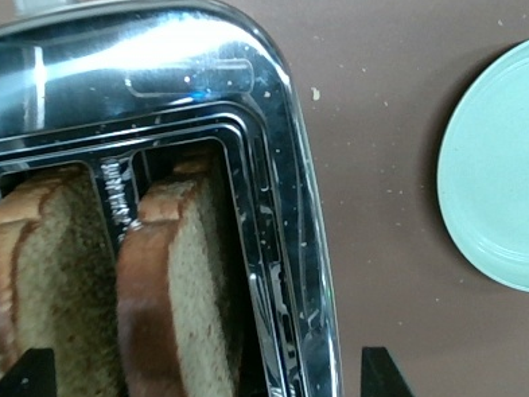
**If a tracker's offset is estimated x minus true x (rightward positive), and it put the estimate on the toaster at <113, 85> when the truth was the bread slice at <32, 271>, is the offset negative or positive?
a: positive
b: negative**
a

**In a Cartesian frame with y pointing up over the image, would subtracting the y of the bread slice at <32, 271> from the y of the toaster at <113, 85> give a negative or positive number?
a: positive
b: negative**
a

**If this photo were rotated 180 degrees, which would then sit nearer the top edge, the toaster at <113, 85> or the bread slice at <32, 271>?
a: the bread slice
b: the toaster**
a

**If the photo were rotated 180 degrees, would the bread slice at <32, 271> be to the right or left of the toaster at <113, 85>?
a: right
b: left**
a

